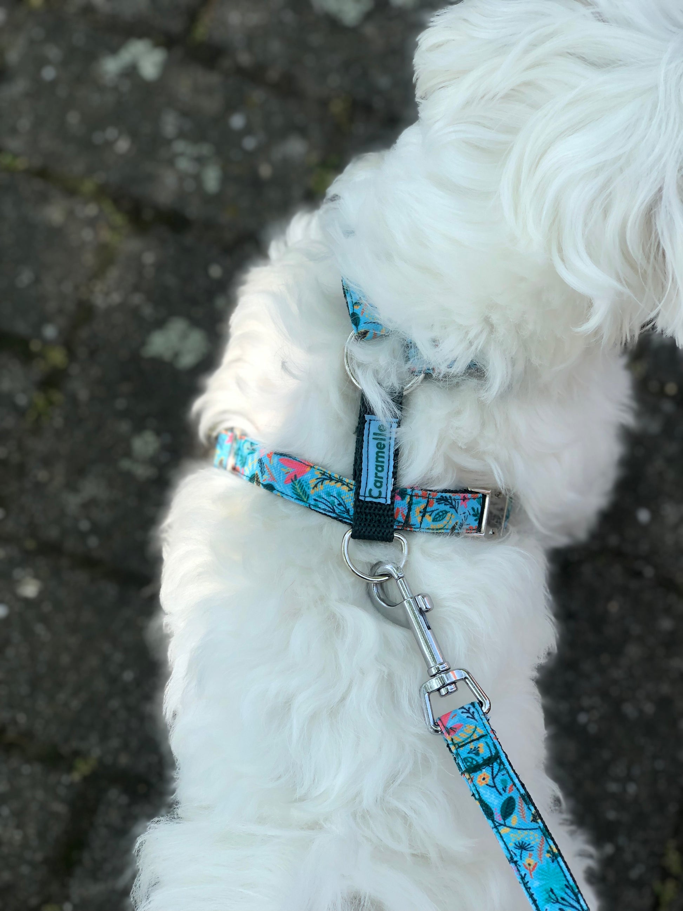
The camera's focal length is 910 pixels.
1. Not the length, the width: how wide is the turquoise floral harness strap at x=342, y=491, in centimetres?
Approximately 1.8 centimetres
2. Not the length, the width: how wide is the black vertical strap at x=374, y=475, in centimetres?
Approximately 1.7 centimetres
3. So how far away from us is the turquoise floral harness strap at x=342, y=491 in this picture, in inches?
Approximately 15.1 inches
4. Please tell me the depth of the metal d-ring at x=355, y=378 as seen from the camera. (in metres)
Approximately 0.392 metres
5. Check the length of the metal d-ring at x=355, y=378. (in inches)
Approximately 1.3 inches
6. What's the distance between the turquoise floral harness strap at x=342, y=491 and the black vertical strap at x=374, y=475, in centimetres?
Approximately 1.5 centimetres
